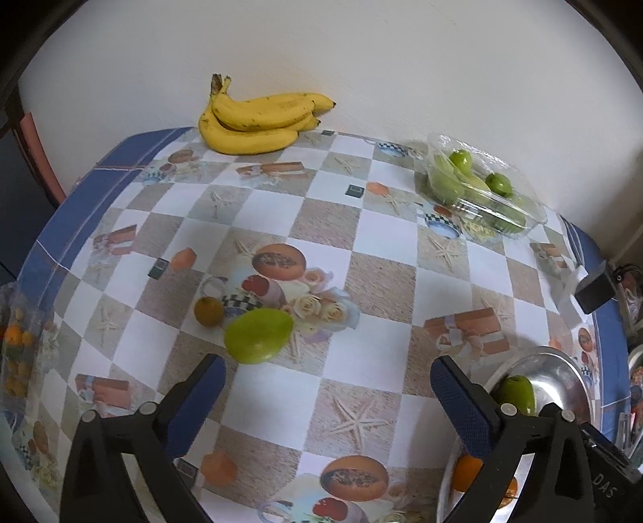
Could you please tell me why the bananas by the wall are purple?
The bananas by the wall are actually yellow, not purple.
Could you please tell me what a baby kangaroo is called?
A joey
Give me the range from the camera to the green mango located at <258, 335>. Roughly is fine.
about 17 centimeters
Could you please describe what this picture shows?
A black robotic gripper reaches over a table with a checkered, patterned tablecloth holding bananas, a green mango, a small orange-brown fruit, a clear container of green fruit and a metal bowl of fruit.
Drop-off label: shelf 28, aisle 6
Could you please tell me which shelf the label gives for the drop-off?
The label gives shelf 28.
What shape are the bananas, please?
Long and curved
